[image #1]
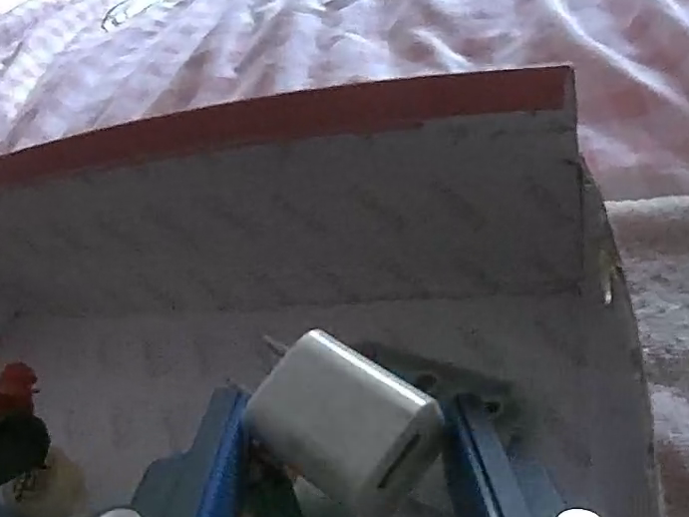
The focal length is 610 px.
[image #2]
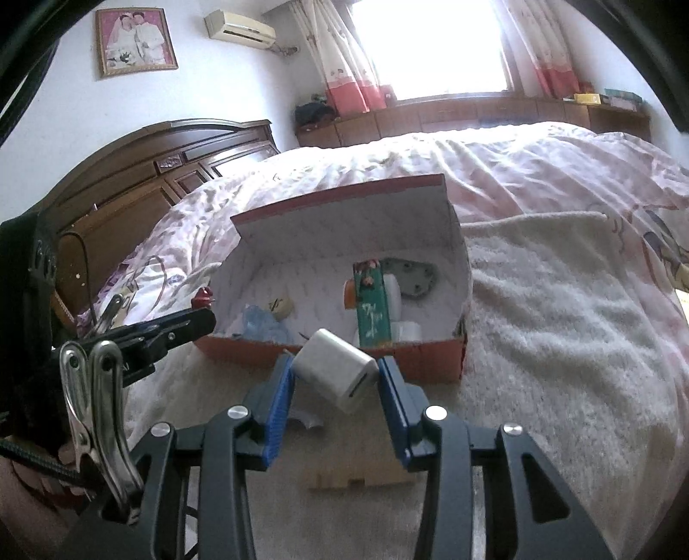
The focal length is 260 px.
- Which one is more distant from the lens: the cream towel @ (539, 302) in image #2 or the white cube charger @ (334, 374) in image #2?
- The cream towel
